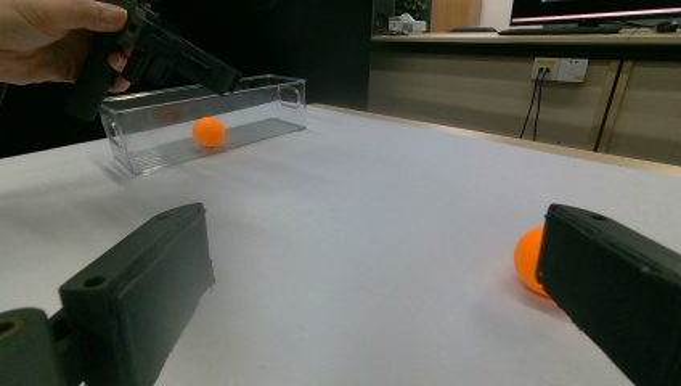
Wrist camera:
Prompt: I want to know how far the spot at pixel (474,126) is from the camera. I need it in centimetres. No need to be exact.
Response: Its depth is about 159 cm.

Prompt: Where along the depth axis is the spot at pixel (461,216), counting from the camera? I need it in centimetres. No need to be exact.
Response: About 28 cm.

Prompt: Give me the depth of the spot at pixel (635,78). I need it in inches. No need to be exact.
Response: The camera is 46 in from the spot at pixel (635,78).

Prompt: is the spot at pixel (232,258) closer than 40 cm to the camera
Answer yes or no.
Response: Yes.

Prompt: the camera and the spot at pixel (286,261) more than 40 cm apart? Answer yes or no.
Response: No.

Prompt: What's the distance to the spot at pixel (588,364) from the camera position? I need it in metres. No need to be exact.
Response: About 0.16 m.

